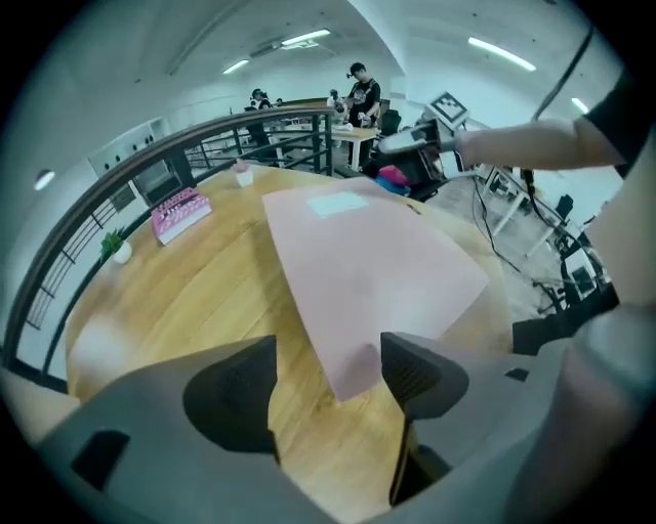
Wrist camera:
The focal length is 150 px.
| the spot at pixel (x=309, y=258) vs the spot at pixel (x=308, y=289) nearer | the spot at pixel (x=308, y=289) |
| pixel of the railing | (x=205, y=137) |
